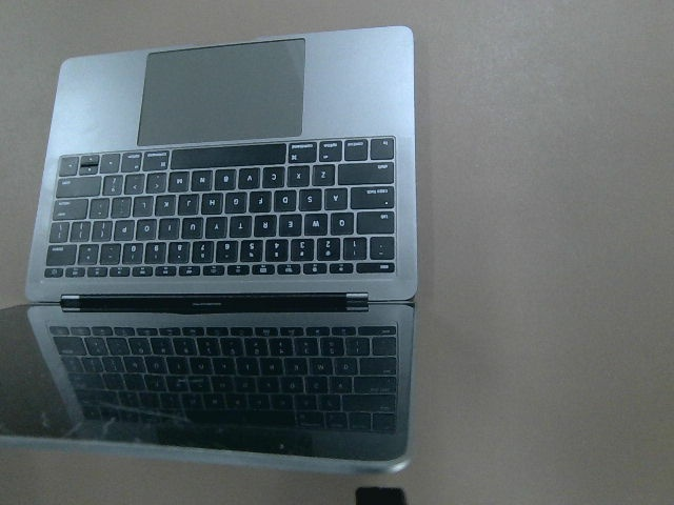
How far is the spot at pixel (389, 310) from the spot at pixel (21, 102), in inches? about 14.8 inches
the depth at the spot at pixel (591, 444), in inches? about 11.8 inches
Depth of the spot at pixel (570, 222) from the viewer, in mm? about 330 millimeters
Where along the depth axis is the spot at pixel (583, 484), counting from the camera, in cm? about 29.6 centimeters
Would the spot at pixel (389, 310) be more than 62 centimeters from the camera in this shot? no
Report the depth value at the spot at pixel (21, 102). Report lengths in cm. about 43.0 centimeters
